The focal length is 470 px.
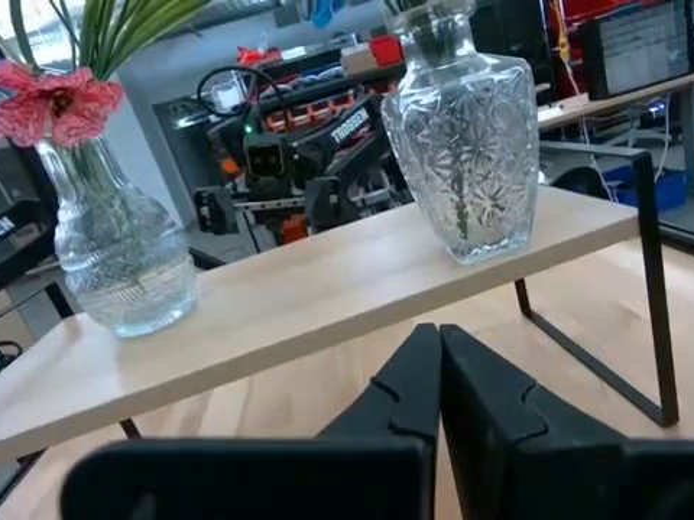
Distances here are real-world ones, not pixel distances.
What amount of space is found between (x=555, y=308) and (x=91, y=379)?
1.327 ft

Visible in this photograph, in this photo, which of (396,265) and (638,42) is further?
(638,42)

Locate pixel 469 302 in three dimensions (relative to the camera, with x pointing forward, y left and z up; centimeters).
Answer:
(53.6, -14.3, -5.0)

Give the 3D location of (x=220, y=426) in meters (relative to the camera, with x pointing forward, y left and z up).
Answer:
(0.456, 0.119, -0.158)

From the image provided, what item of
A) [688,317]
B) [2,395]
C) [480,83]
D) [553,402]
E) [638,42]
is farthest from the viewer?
[638,42]

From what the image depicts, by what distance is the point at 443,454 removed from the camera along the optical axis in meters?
0.327

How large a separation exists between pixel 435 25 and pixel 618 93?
2.543 m

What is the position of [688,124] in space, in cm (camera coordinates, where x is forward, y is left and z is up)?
(260.6, -203.6, 80.7)

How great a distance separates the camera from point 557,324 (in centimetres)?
43.5

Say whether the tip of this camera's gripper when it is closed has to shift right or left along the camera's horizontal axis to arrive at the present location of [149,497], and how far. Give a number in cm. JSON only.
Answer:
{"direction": "left", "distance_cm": 3.6}

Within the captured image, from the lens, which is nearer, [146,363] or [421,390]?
[421,390]

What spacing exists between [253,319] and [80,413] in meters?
0.092

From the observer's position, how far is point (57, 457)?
498 mm

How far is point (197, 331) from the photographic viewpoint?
0.927 ft

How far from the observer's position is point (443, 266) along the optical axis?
26.1cm

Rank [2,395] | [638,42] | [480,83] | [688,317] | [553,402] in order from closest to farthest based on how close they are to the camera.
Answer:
[553,402]
[480,83]
[2,395]
[688,317]
[638,42]

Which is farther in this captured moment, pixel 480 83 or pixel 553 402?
pixel 480 83

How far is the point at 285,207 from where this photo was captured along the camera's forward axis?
61.4 cm

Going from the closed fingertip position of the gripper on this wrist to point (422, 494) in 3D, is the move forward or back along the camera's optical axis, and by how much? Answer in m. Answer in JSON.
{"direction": "back", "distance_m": 0.071}

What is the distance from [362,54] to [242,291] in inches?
84.10

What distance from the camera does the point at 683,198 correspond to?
2.665m

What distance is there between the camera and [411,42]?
23.1cm

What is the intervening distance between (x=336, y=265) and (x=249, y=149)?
34.2cm

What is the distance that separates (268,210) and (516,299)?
12.89 inches

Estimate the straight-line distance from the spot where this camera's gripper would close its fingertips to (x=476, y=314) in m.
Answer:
0.416

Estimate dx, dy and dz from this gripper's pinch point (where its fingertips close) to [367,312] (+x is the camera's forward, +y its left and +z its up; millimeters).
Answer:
(130, 9, -8)

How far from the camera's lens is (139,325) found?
301mm
